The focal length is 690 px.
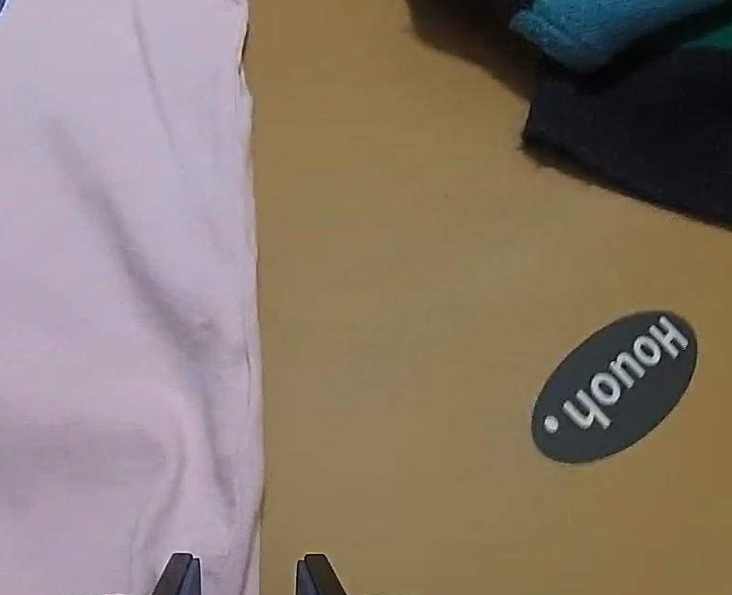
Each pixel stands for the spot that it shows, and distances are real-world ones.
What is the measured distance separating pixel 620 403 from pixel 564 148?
106 mm

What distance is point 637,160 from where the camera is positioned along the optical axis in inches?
10.24

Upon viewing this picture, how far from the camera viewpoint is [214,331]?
20.7cm

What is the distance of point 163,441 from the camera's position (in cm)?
18.7

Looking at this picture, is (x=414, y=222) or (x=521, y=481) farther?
(x=414, y=222)

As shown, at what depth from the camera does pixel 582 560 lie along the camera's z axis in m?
0.175

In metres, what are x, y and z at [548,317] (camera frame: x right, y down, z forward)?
(0.059, 0.005, 0.220)

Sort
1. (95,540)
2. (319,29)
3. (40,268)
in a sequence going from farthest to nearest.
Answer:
1. (319,29)
2. (40,268)
3. (95,540)

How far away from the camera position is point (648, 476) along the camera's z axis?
0.626 feet

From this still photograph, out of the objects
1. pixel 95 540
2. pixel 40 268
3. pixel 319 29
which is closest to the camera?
pixel 95 540

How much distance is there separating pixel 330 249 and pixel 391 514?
92 mm

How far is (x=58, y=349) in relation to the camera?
0.206 m

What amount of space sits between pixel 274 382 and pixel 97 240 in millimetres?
88

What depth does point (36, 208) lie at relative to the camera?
24.4cm

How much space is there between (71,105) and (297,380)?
16.9cm

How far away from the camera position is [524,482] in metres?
0.188

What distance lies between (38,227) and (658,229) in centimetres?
22.9

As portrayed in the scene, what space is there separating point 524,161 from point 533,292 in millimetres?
63

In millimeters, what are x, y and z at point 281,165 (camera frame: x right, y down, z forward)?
(-30, -49, 257)

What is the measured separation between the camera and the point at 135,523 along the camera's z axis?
0.173 m

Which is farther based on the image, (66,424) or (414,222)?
(414,222)

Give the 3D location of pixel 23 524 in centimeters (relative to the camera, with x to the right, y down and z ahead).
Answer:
(-9.5, 6.2, 17.1)
